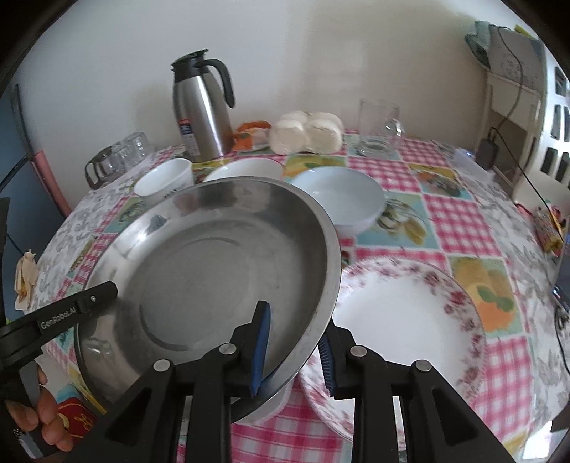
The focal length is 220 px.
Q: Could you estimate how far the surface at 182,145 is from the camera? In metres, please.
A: Approx. 0.585 m.
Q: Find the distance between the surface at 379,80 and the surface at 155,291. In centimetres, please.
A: Approx. 66.2 cm.
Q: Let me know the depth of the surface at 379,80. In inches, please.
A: Approx. 16.4 in.
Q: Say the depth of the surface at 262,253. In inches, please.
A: Approx. 6.8 in.
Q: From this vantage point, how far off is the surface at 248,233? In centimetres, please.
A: Approx. 18.8 cm.
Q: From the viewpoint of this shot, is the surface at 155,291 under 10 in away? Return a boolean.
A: True
